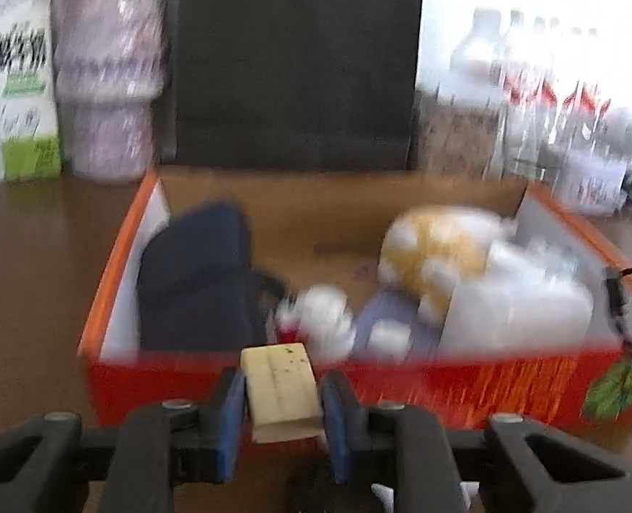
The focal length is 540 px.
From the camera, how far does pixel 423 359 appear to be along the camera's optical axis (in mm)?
235

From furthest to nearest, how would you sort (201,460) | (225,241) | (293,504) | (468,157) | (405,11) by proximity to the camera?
(468,157)
(405,11)
(225,241)
(293,504)
(201,460)

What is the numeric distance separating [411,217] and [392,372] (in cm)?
17.2

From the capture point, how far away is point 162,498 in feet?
0.22

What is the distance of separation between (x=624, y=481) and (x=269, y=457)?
0.22 metres

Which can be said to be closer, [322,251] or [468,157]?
[322,251]

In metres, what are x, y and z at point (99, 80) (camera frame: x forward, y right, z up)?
(0.515, -0.226, 0.187)

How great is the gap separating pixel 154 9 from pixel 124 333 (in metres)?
0.40

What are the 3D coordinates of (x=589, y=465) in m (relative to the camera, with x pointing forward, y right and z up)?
(0.077, 0.046, -0.035)

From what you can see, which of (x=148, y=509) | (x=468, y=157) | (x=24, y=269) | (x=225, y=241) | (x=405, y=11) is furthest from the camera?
(x=468, y=157)

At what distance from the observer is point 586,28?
0.64m

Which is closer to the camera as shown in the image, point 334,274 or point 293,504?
point 293,504

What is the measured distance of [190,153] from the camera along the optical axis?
0.58 m

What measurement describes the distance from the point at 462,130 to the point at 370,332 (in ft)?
1.10

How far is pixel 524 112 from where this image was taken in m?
0.63

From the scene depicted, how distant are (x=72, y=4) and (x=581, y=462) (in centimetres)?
58.2

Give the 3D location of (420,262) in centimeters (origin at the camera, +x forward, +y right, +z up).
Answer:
(37.1, 7.3, -0.4)

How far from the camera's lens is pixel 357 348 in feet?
1.13

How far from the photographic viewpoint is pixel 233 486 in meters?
0.25

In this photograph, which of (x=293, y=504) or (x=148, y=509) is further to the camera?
(x=293, y=504)

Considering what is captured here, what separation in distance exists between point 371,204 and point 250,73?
0.697ft

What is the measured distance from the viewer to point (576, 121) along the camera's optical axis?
0.65m

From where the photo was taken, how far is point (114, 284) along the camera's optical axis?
10.68 inches
